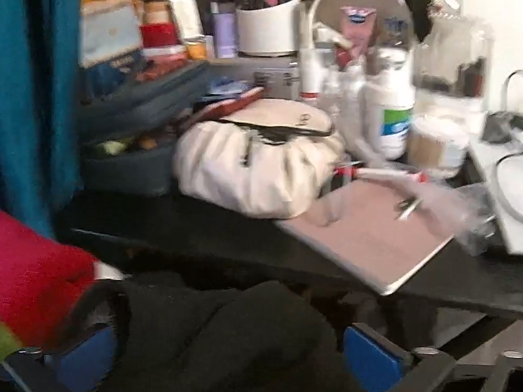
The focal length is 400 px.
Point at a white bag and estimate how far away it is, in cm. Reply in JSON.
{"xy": [259, 166], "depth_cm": 49.5}
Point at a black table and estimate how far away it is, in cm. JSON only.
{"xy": [435, 267], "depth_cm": 43.1}
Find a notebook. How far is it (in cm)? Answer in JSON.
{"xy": [376, 235], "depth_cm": 47.7}
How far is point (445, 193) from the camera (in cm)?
52.0
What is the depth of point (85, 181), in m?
0.62
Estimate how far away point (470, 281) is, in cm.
40.7
